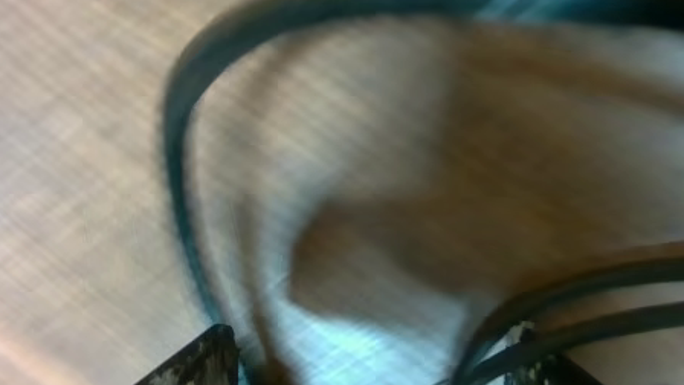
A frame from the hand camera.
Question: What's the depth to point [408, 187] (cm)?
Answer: 9.4 cm, roughly.

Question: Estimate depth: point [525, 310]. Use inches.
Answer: 3.6 in from the camera.

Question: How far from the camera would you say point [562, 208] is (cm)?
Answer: Close to 8.5 cm.

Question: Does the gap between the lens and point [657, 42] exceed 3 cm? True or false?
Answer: True

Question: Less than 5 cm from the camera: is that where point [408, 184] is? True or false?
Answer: False

